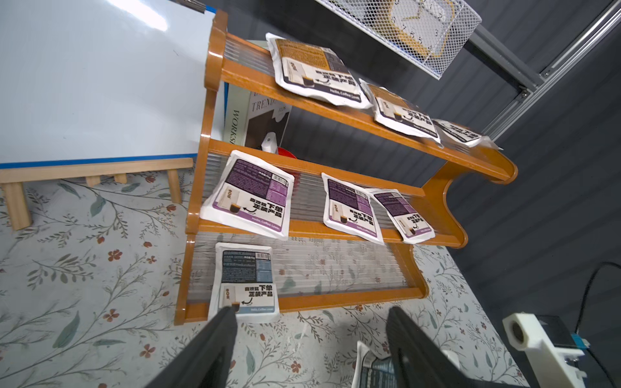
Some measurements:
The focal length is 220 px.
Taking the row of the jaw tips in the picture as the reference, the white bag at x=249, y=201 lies above it.
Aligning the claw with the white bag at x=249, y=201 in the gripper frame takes 7.3 centimetres to the left and 3.7 centimetres down.
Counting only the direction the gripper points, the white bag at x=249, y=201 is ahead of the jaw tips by 16.6 centimetres.
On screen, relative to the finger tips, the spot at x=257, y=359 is lower.
